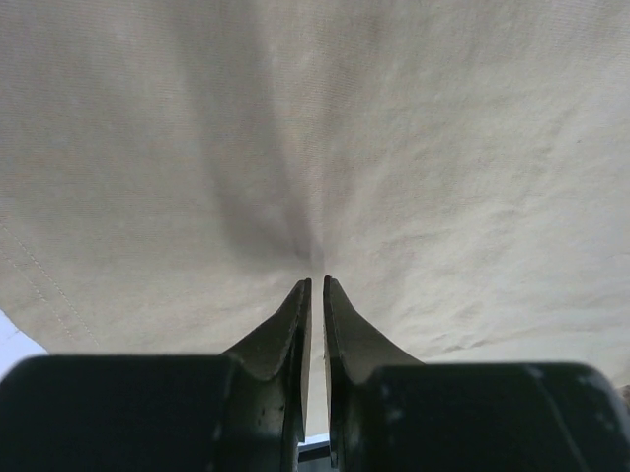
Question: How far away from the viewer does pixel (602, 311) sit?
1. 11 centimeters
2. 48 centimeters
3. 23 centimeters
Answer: 3

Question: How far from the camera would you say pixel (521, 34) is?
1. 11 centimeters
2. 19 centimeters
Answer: 1

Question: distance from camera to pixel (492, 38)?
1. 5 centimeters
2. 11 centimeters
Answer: 2

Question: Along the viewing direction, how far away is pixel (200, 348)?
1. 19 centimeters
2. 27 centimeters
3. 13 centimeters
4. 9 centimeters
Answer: 1

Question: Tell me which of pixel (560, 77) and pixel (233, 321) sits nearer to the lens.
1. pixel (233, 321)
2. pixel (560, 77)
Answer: 2

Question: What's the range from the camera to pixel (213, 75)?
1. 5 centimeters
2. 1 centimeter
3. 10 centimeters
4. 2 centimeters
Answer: 3

